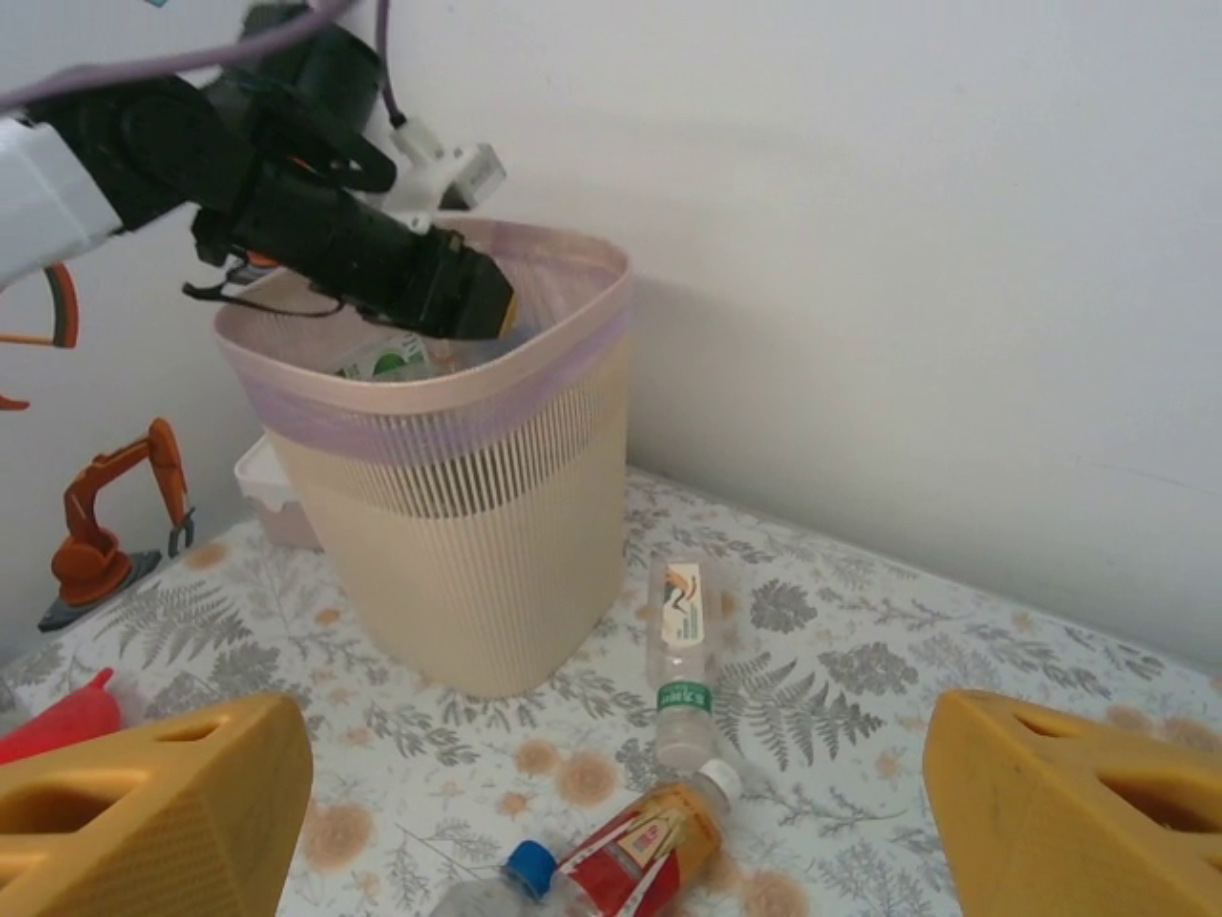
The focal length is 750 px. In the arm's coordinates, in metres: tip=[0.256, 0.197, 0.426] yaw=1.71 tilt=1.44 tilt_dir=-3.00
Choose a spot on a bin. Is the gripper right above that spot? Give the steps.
Bin: at (478, 516)
Going straight down, the gripper lands: below the picture
Offset right in the picture ≈ -0.096 m
Offset up in the picture ≈ 0.315 m
Picture right, in the arm's axes = (cos(yaw), sin(yaw)) = (cos(1.71), sin(1.71)) = (-0.139, 0.990)
Picture up, in the arm's axes = (-sin(yaw), cos(yaw)) = (-0.990, -0.139)
Move = offset right * picture right + offset up * picture up = -0.096 * (-0.139, 0.990) + 0.315 * (-0.990, -0.139) = (-0.299, -0.139) m
Target = tip + move = (0.256, 0.197) + (-0.299, -0.139) = (-0.043, 0.058) m
Length of the move = sqrt((-0.299)^2 + (-0.139)^2) = 0.330 m
Lined up (within 0.02 m)? 0.330 >= 0.02, so no
